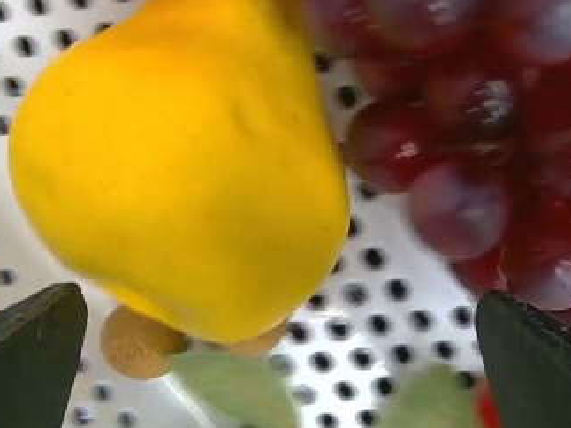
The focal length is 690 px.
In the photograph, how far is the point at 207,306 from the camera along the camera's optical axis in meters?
0.144

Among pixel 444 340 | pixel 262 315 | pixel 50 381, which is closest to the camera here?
pixel 50 381

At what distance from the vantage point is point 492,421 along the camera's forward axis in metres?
0.196

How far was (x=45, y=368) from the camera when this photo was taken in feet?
0.410

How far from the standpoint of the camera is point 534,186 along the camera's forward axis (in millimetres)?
138

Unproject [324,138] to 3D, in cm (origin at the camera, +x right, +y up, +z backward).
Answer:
(0.9, 1.7, -15.5)

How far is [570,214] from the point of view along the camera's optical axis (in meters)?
0.138

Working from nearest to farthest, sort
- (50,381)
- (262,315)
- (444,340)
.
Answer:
(50,381), (262,315), (444,340)

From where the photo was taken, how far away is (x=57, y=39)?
191mm

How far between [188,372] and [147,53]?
10.7cm

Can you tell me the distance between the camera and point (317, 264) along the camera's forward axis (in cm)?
15.2

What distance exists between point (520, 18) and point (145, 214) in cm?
7.7

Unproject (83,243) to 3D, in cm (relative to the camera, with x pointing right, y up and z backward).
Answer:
(-4.1, -0.6, -13.9)

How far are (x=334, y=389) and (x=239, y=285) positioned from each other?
82mm

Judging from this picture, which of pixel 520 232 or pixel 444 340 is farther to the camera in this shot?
pixel 444 340

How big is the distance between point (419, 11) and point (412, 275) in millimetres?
95

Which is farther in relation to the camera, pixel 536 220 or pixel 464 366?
pixel 464 366

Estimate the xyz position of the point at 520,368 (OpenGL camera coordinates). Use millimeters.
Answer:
(42, -28, -122)

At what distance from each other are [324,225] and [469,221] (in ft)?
0.106

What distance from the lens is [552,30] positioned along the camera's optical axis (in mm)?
116

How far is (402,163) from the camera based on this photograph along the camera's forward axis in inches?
5.80

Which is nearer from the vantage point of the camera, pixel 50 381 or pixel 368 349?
pixel 50 381

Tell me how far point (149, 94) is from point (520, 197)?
0.077m
